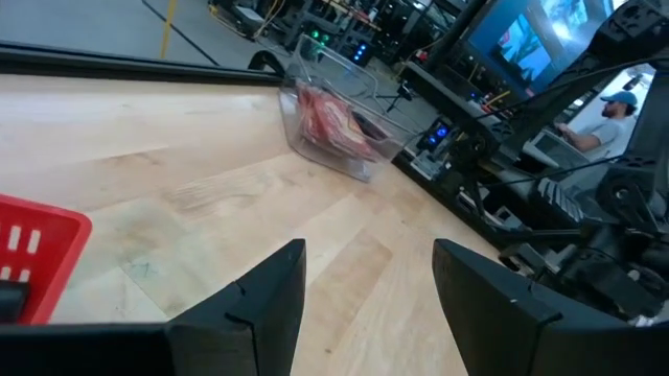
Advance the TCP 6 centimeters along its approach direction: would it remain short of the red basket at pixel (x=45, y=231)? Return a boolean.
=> false
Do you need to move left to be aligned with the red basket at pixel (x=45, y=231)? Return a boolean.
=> true
